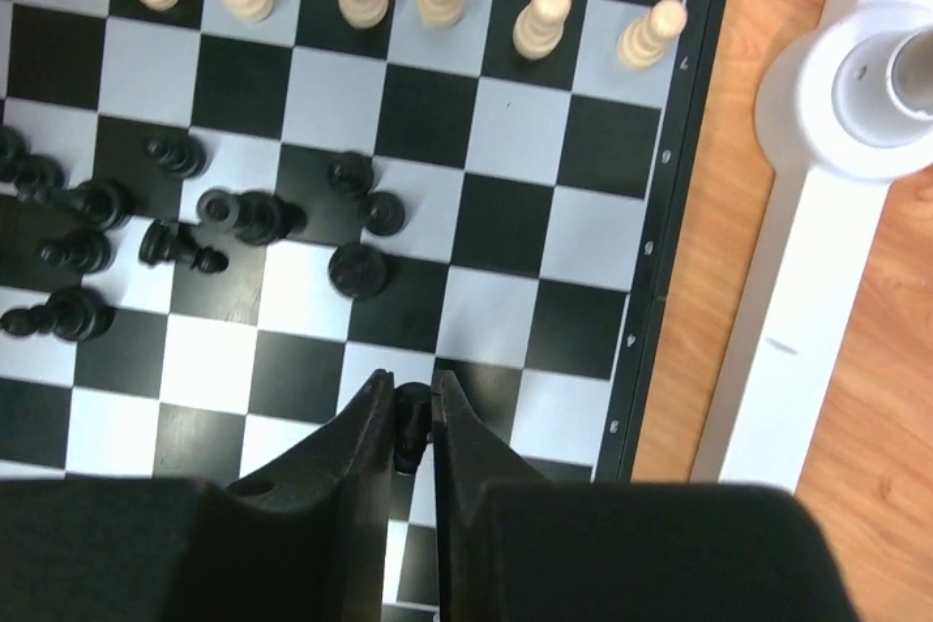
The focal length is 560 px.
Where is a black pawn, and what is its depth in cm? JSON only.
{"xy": [75, 316], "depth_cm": 18.7}
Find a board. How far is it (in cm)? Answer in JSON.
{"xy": [533, 153], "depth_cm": 19.2}
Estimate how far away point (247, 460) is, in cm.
20.3
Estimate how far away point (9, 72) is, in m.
0.188
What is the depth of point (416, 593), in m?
0.209
